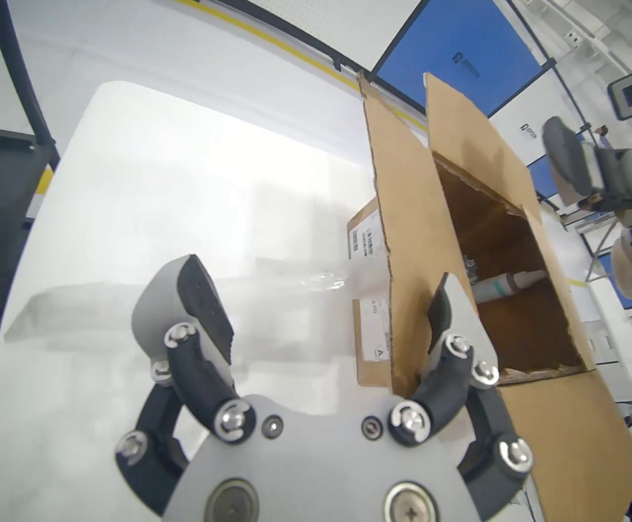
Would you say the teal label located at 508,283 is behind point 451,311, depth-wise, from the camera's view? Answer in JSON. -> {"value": true}
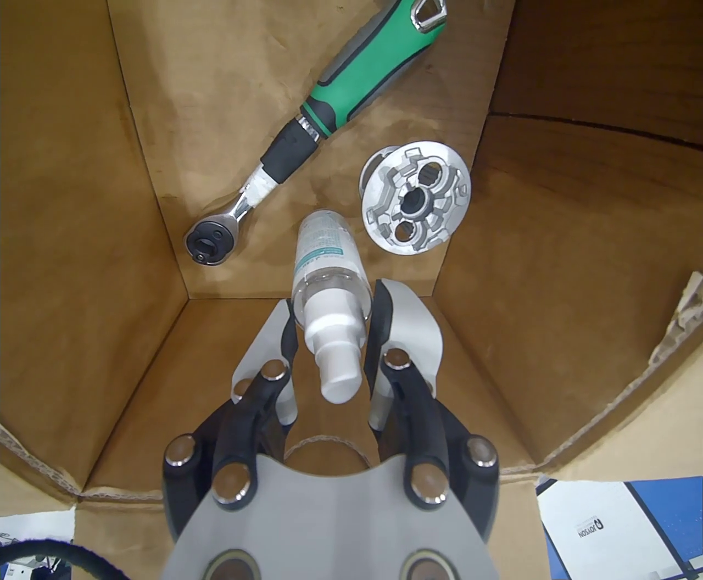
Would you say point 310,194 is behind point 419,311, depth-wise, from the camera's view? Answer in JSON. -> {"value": true}
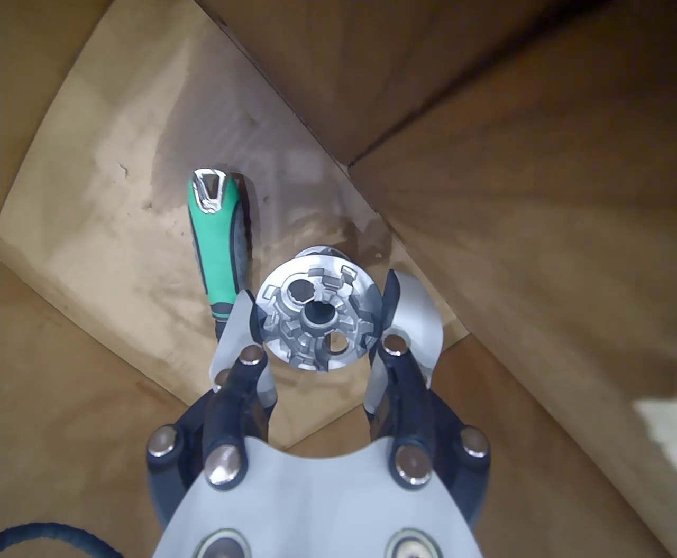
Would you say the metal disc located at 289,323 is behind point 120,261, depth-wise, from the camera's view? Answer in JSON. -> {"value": false}
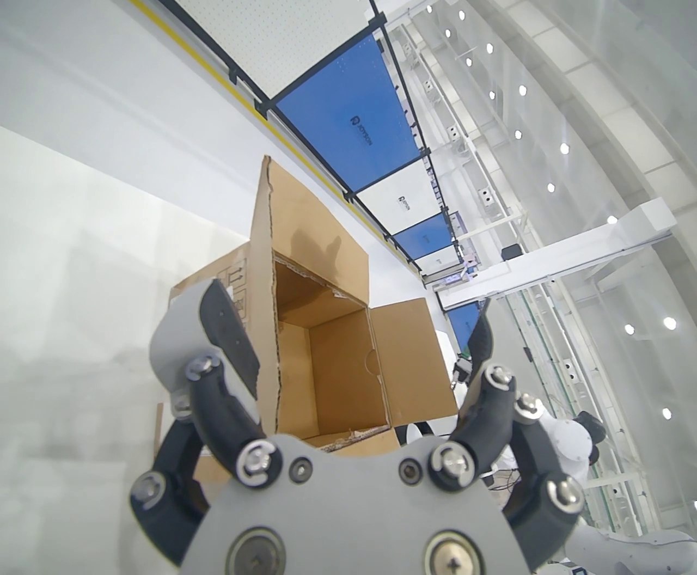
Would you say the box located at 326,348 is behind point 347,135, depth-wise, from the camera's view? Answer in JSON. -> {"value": false}
